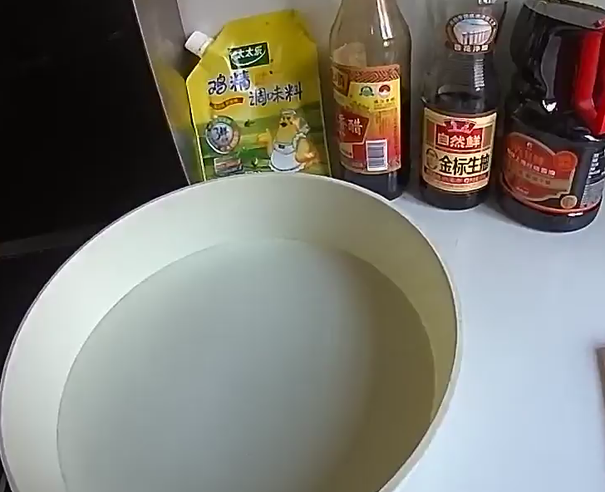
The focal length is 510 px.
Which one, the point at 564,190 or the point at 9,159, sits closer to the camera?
the point at 564,190

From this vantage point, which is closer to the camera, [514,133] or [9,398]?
[9,398]

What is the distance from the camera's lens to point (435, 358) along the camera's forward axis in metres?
0.30

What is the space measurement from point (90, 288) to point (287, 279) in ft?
0.50

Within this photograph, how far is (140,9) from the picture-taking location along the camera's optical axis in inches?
14.24

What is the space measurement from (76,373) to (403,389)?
237 millimetres

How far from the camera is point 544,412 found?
0.29 meters

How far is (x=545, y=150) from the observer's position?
36.6cm

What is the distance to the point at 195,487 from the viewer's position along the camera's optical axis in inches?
10.41

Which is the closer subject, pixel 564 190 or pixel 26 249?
pixel 564 190

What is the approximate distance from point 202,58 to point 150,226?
17.1 centimetres

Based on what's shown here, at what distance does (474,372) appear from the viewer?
31.9 centimetres

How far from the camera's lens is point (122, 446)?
0.29m

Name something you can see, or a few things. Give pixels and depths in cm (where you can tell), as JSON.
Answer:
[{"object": "round tray", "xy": [447, 345]}, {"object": "yellow seasoning pouch", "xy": [256, 104], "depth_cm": 47.0}]

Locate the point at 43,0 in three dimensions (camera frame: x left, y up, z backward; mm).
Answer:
(214, 211, -344)

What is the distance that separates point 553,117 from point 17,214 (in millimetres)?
526

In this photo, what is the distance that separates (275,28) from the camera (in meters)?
0.44

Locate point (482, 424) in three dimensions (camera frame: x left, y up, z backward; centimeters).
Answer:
(-11.2, -10.9, -28.9)
